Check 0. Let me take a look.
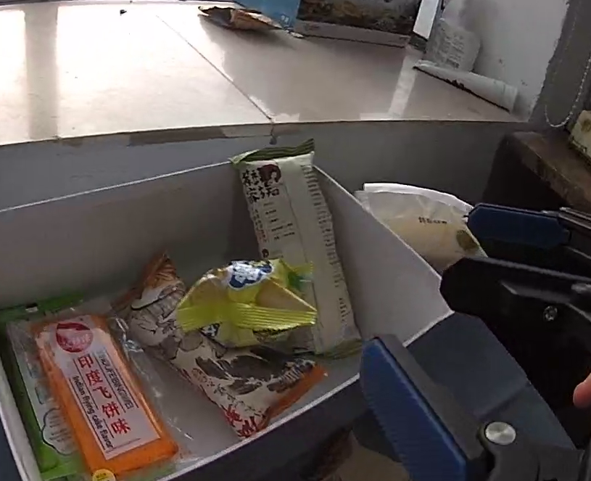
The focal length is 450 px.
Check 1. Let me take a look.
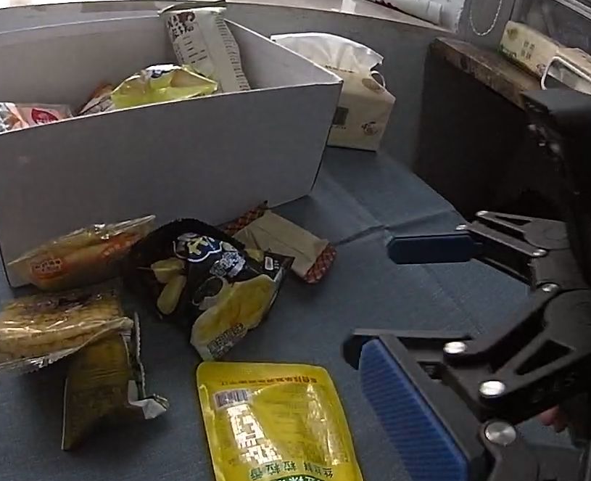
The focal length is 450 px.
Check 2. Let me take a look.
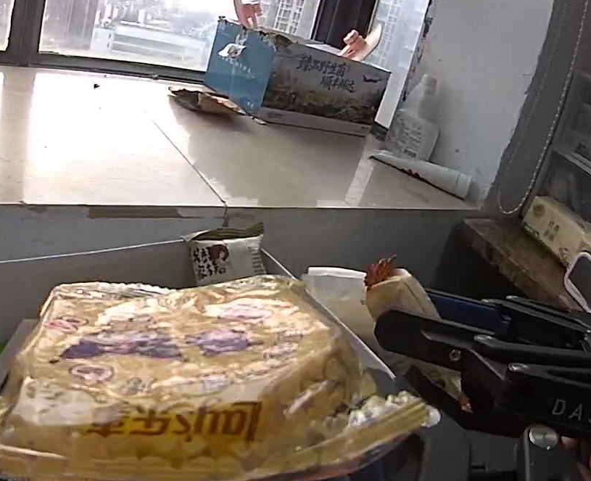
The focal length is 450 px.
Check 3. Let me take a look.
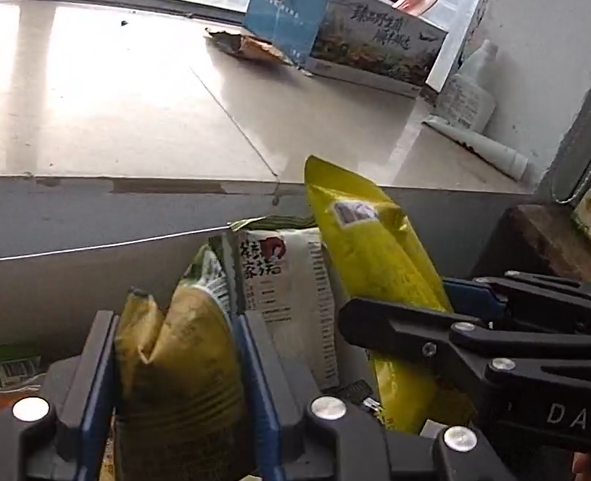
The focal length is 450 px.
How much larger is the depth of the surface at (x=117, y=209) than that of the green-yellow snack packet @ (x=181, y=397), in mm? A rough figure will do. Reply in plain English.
The depth of the surface at (x=117, y=209) exceeds that of the green-yellow snack packet @ (x=181, y=397) by 209 millimeters.

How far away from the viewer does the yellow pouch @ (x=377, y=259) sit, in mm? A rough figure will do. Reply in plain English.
The yellow pouch @ (x=377, y=259) sits 175 millimeters from the camera.

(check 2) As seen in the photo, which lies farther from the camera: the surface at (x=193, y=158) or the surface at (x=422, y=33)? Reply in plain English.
Looking at the surface at (x=193, y=158) and the surface at (x=422, y=33), the one further back is the surface at (x=422, y=33).

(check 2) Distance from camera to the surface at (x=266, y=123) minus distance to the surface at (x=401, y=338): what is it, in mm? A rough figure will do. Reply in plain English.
The extra depth of the surface at (x=266, y=123) over the surface at (x=401, y=338) is 606 millimeters.

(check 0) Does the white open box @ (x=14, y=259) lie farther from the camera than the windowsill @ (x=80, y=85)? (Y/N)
N

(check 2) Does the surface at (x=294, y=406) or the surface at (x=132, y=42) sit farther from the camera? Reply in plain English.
In terms of distance to the camera, between the surface at (x=294, y=406) and the surface at (x=132, y=42) the larger belongs to the surface at (x=132, y=42).

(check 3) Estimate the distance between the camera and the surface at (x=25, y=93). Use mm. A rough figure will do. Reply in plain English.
Seen from the camera, the surface at (x=25, y=93) lies at a depth of 334 millimeters.

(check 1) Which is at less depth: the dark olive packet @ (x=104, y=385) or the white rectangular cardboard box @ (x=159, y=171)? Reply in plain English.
Comparing the dark olive packet @ (x=104, y=385) with the white rectangular cardboard box @ (x=159, y=171), the nearer to the camera is the dark olive packet.

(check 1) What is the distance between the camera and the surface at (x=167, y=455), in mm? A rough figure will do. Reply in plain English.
From the lens, the surface at (x=167, y=455) is about 215 millimeters away.

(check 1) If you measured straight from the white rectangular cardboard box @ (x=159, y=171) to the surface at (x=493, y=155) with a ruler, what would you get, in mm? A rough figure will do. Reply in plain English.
The straight-line distance between the white rectangular cardboard box @ (x=159, y=171) and the surface at (x=493, y=155) is 1135 millimeters.

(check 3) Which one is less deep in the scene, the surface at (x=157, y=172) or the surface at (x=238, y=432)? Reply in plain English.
Comparing the surface at (x=157, y=172) with the surface at (x=238, y=432), the nearer to the camera is the surface at (x=238, y=432).

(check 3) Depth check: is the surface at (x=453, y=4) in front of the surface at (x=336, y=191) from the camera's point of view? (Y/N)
N

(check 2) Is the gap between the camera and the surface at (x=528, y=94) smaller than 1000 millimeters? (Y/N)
Y

